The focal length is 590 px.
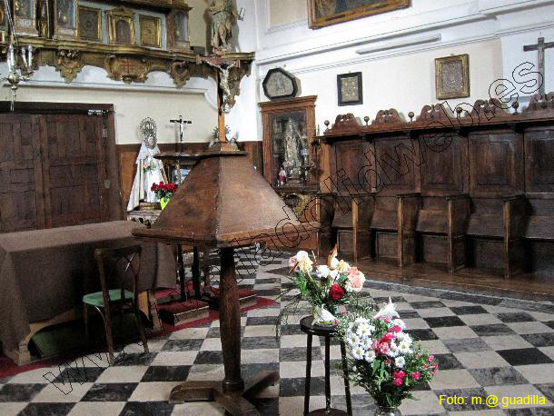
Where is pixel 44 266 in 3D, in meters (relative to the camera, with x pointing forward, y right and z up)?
(4.54, -1.78, -0.45)

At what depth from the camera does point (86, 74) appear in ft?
27.1

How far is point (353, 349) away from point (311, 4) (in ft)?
23.3

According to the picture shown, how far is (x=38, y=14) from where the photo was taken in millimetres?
7730

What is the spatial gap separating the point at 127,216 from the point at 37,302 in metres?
4.36

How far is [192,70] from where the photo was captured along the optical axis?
9.53 metres

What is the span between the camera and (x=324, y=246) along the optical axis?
26.3 feet

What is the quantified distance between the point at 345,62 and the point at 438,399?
5.82 metres

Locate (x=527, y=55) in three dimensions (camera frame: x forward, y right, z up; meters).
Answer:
(6.46, 2.72, 1.65)

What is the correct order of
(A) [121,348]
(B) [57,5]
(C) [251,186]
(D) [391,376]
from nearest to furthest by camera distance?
(D) [391,376]
(C) [251,186]
(A) [121,348]
(B) [57,5]

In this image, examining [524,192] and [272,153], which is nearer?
[524,192]

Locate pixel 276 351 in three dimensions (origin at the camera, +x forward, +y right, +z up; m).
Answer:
(4.68, 0.00, -1.13)

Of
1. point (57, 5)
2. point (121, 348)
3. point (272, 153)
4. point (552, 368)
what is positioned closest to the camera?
point (552, 368)

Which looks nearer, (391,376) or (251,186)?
(391,376)

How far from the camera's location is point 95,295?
4.63 m

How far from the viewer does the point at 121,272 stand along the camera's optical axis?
5.11m

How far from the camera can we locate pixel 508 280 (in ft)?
20.1

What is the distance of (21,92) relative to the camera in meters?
7.70

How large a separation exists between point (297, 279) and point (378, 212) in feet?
15.6

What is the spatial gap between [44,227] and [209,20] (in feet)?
14.3

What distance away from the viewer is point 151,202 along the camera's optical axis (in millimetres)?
8719

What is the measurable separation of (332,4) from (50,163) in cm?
453
